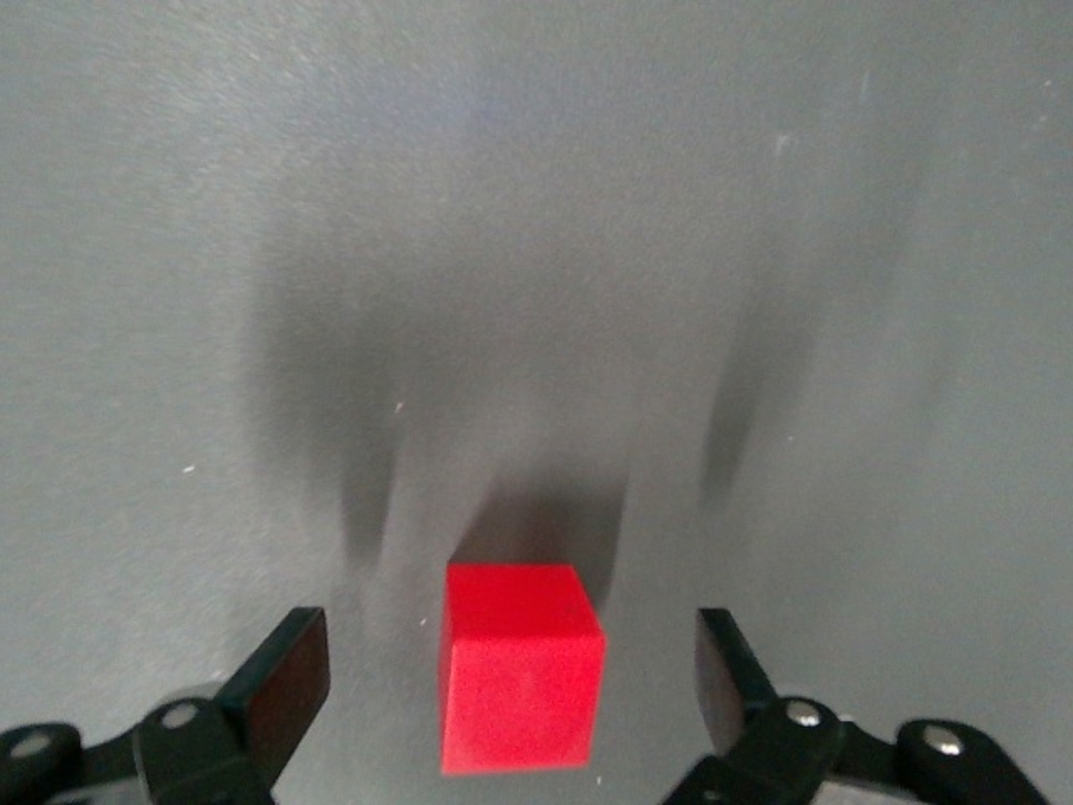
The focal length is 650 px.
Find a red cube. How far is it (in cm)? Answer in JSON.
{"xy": [523, 636], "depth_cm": 13.6}
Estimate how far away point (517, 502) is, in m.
0.166
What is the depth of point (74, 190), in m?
0.132
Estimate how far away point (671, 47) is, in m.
0.146
